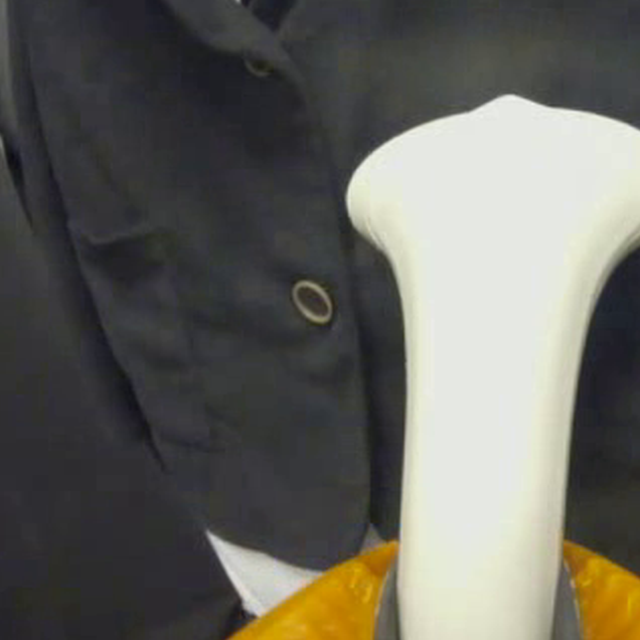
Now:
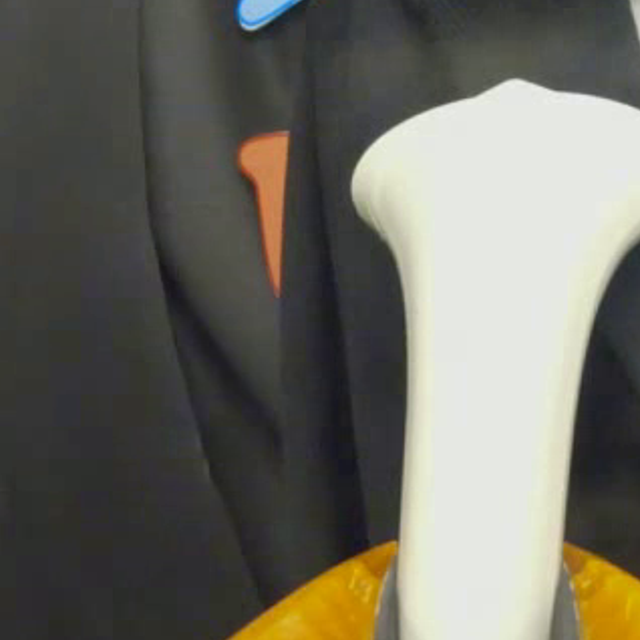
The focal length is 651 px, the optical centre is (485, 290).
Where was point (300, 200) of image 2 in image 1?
out of view
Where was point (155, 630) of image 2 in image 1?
[75, 510]
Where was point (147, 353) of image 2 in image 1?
[6, 231]
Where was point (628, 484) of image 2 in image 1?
[189, 90]
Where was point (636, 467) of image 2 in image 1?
[189, 74]
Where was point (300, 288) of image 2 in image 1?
[17, 52]
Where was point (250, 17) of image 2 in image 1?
out of view
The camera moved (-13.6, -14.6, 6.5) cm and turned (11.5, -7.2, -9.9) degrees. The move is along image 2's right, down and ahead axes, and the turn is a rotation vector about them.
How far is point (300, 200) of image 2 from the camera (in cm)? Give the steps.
Match in image 1: out of view, so can't triangulate
Depth by eye ≈ 29.1 cm
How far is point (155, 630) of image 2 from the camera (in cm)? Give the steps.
Match in image 1: (75, 510)
Lens distortion: too large to triangulate
Depth by eye ≈ 82.1 cm
